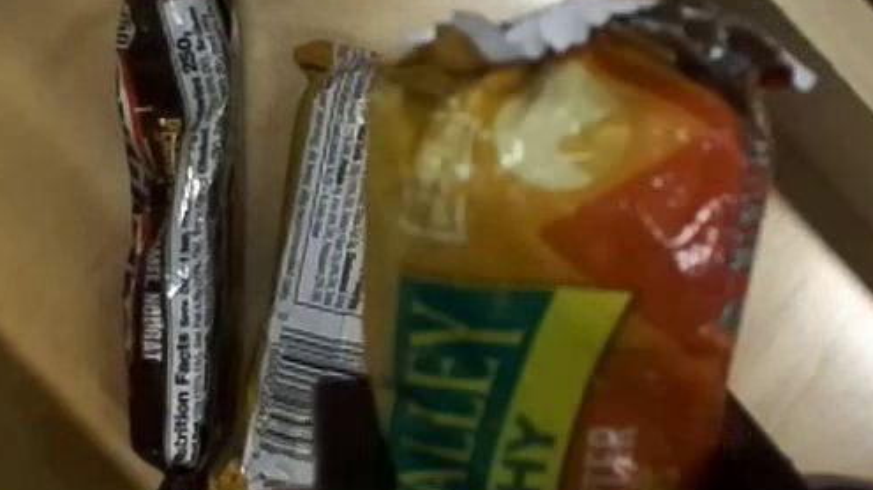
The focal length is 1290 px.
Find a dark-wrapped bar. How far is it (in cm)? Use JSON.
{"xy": [177, 208], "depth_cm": 30.3}
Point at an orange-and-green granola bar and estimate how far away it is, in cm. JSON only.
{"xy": [607, 208], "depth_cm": 12.8}
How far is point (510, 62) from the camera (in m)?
0.130
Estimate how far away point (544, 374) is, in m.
0.137
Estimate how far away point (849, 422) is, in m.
0.317
